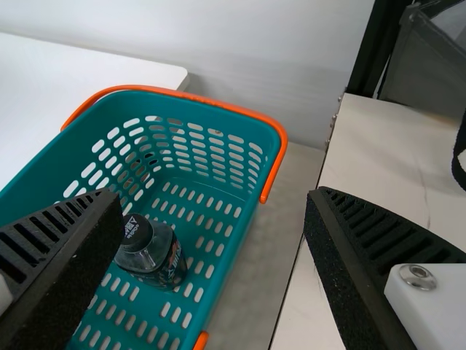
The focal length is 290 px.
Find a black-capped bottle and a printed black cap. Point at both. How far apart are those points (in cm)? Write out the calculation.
Black-capped bottle: pixel (149, 253), depth ~ 32.1 cm
Printed black cap: pixel (138, 229), depth ~ 30.5 cm
Offset across the image ~ 3.1 cm
Depth offset = 32.1 - 30.5 = 1.6 cm
Straight-line distance = sqrt(offset across the image**2 + depth offset**2) = sqrt(3.1**2 + 1.6**2) = 3.5 cm
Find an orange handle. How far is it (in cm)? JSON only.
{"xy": [264, 118], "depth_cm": 35.6}
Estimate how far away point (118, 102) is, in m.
0.398
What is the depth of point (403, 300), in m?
0.061
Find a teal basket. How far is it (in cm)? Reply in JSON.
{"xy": [190, 162], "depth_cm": 49.8}
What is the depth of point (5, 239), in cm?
8.3
